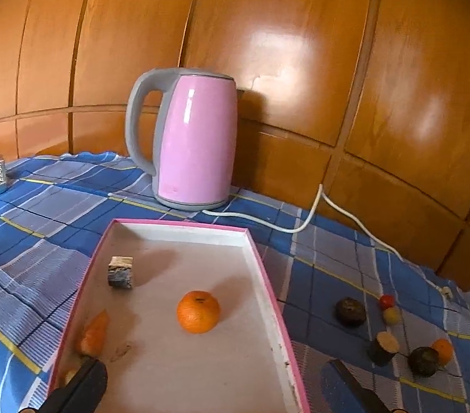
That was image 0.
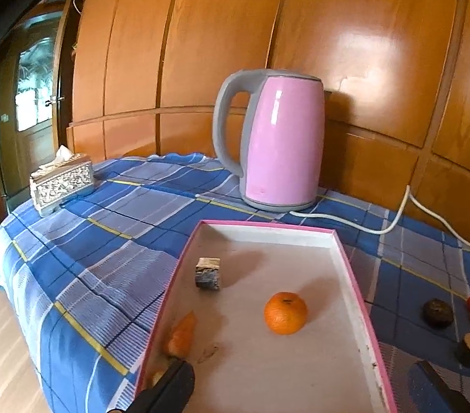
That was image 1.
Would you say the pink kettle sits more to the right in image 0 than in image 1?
no
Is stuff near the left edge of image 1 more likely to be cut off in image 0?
yes
